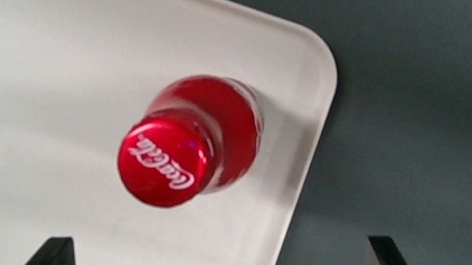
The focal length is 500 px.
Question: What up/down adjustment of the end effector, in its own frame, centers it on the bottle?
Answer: Should be 3.4 centimeters up.

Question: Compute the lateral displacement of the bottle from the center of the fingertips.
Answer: Looks like 0.6 centimeters to the left.

